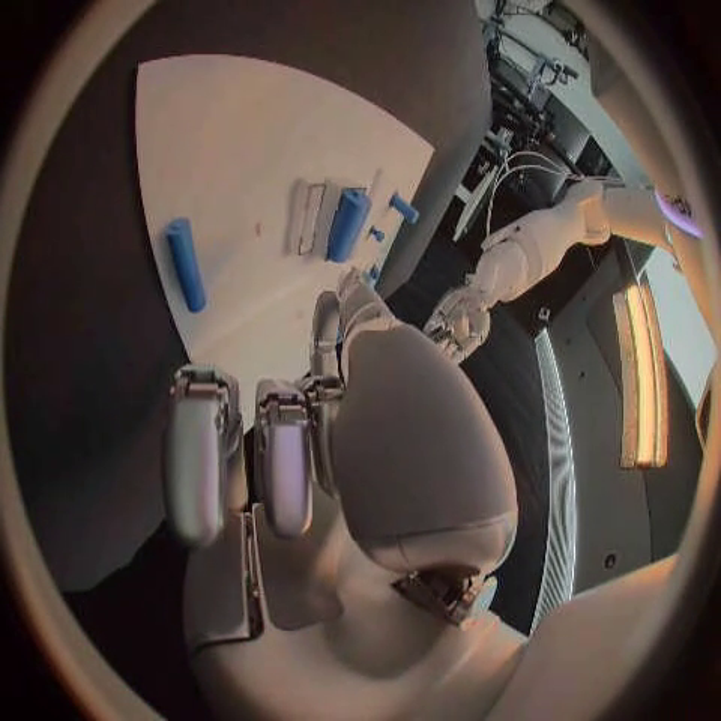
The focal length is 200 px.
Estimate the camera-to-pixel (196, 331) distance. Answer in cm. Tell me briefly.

Pixel (196, 331) sits about 13.4 cm away.

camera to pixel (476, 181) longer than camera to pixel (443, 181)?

Yes.

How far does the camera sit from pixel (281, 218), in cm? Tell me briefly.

It's 14.6 cm away.

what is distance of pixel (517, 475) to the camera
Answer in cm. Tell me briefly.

Around 106.1 cm.

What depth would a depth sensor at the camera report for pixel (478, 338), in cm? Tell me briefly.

34.5 cm from the camera.

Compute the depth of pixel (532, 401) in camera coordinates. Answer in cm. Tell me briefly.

Close to 151.0 cm.

